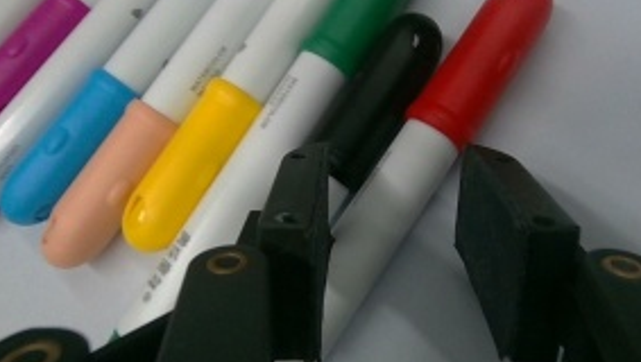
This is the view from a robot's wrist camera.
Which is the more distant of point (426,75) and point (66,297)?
point (66,297)
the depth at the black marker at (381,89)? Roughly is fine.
roughly 12 cm
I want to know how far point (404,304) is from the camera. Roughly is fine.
roughly 12 cm
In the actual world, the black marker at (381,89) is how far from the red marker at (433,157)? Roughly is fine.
roughly 2 cm
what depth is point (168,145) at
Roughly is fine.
roughly 13 cm
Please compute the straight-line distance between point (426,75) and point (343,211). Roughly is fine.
roughly 4 cm
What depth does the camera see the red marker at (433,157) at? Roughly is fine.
roughly 11 cm
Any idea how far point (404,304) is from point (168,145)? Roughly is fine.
roughly 7 cm
